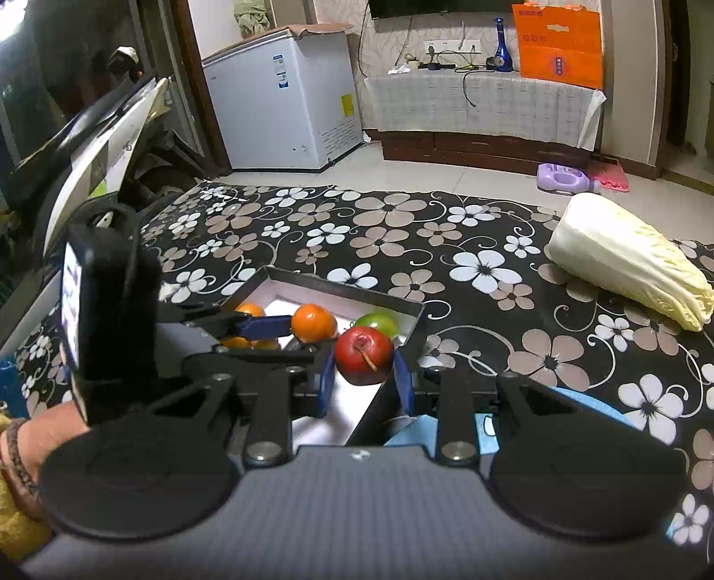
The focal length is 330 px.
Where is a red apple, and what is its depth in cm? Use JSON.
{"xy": [363, 351], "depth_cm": 13.3}
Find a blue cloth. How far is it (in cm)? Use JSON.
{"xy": [420, 432], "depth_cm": 18.4}
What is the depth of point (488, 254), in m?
0.354
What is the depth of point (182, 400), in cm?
7.0
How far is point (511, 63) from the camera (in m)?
1.386
